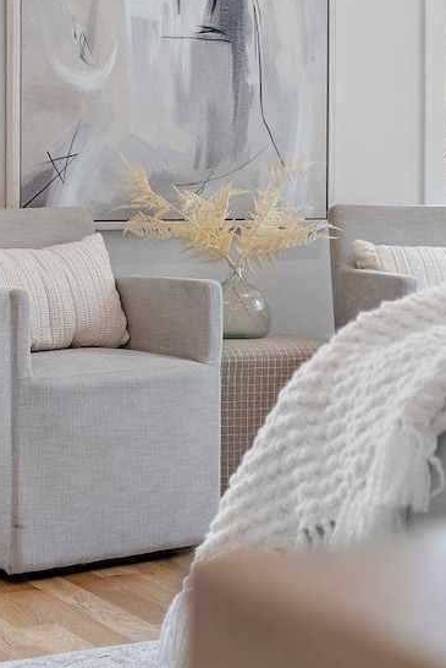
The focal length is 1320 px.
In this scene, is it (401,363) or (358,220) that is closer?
(401,363)

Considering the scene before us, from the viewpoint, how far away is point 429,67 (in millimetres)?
4894

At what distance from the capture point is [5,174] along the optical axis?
4.17 metres

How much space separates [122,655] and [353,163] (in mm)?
2560

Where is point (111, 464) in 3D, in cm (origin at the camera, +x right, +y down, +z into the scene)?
(-28, 33, 336)

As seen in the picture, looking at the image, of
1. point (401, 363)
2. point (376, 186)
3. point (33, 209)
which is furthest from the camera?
point (376, 186)

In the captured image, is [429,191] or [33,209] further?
[429,191]

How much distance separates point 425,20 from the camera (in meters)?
4.88

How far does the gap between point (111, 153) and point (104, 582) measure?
1546 millimetres

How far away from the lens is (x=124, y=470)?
11.1 ft

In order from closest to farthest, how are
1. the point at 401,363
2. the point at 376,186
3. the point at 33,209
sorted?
the point at 401,363, the point at 33,209, the point at 376,186

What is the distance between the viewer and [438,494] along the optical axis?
137 centimetres

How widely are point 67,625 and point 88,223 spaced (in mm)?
1524

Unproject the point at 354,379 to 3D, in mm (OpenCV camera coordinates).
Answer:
(161, 56, 1608)

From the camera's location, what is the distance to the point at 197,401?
3.51m

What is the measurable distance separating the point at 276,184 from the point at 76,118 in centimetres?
74

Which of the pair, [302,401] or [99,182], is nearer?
[302,401]

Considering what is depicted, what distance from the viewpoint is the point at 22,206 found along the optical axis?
4.16m

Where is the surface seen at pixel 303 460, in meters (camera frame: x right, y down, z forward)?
(0.10, 0.15, 1.61)

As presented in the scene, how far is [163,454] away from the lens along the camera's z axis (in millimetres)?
3453

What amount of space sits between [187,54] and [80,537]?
5.86ft

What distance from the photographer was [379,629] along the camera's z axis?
0.48 metres

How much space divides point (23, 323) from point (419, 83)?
7.50ft
